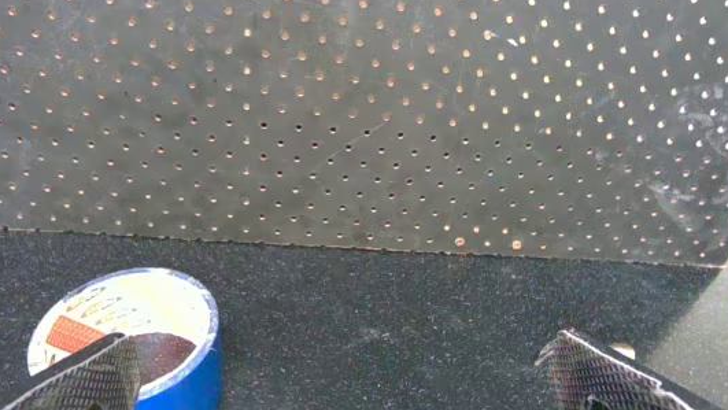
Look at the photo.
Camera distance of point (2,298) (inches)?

11.3 inches

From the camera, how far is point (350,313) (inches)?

12.5 inches

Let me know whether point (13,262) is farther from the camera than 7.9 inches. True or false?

true

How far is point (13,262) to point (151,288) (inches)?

6.0 inches

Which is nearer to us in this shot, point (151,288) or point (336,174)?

point (151,288)

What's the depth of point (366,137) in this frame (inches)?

13.0 inches

